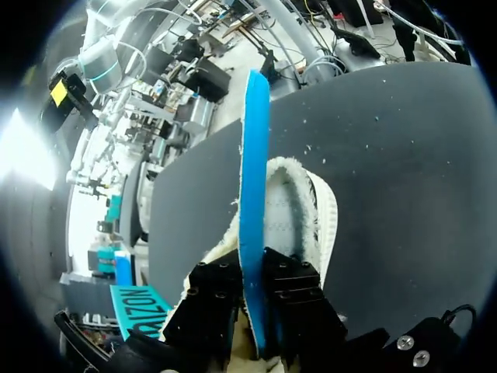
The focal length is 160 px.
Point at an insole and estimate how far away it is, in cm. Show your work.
Location: (255, 155)
Endpoints: (239, 213), (263, 213)
Apparent span = 263 - 239 = 24 px
Real span ≈ 1.3 cm
Depth = focal length × real span / apparent span = 160 × 1.3 / 24 = 8.7 cm
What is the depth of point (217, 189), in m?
0.262
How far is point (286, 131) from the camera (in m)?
0.197
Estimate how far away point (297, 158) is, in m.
0.180
